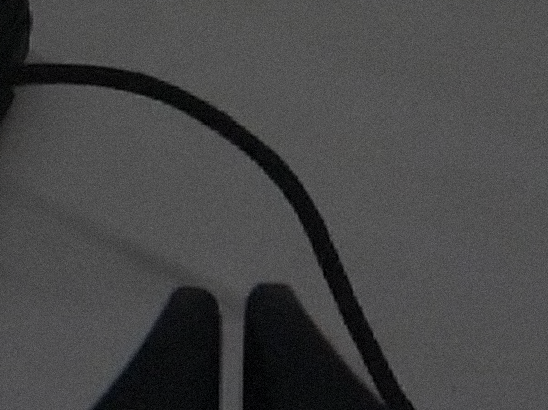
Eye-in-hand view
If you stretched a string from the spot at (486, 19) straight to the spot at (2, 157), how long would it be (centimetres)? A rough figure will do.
23
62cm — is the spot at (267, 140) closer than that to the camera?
yep
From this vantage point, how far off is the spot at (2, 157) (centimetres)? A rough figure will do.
36
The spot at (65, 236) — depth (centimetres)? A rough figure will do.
35
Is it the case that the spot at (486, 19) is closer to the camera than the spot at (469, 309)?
nope
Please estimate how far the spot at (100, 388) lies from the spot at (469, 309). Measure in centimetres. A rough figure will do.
14
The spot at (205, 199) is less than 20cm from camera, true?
nope
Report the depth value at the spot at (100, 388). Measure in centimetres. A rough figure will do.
32
